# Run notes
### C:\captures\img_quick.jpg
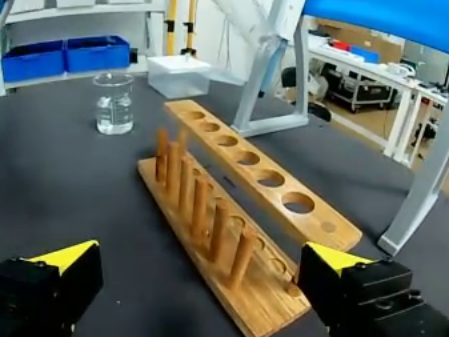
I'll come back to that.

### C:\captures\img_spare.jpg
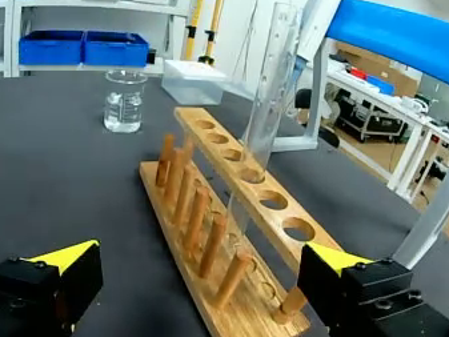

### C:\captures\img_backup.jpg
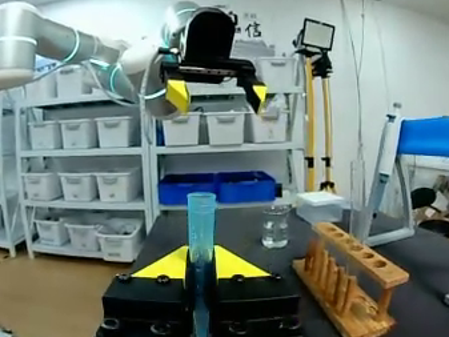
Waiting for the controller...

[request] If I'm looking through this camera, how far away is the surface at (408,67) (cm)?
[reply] 269.2 centimetres
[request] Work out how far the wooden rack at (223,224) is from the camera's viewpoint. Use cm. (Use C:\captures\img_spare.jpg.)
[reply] 18.0 centimetres
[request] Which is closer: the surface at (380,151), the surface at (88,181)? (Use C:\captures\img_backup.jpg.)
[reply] the surface at (380,151)
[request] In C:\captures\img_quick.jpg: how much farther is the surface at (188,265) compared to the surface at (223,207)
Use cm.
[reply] 3.9 centimetres
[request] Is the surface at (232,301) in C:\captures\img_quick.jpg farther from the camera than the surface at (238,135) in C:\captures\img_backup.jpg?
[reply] no
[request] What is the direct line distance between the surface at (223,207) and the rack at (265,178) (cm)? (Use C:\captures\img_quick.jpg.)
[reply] 4.2 centimetres
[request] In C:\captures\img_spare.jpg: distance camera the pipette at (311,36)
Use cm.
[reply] 32.1 centimetres
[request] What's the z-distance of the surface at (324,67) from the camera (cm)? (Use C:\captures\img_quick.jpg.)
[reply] 315.1 centimetres
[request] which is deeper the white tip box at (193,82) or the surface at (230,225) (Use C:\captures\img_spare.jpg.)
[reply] the white tip box at (193,82)
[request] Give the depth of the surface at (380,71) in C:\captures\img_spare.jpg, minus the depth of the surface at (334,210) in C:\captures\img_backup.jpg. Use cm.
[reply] 199.0 centimetres
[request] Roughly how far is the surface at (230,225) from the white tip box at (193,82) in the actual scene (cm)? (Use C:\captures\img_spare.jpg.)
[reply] 39.6 centimetres
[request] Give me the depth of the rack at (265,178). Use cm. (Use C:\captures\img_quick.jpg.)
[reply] 20.8 centimetres
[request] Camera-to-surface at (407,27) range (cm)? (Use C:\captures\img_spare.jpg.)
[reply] 23.9 centimetres
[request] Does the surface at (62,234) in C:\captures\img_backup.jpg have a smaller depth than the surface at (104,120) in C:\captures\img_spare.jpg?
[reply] no
